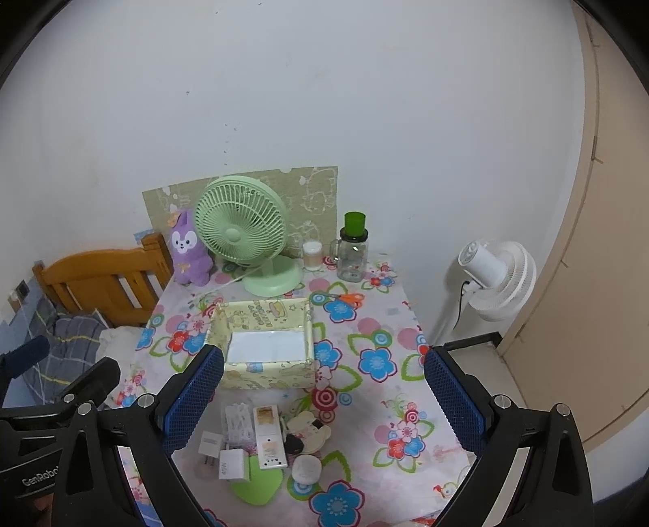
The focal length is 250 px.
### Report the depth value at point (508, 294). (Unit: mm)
616 mm

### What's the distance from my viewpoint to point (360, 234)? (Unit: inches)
24 in

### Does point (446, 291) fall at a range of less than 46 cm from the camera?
No

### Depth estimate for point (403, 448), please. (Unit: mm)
339 mm

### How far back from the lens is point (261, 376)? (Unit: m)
0.39 m

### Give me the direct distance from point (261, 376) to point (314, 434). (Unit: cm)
14 cm

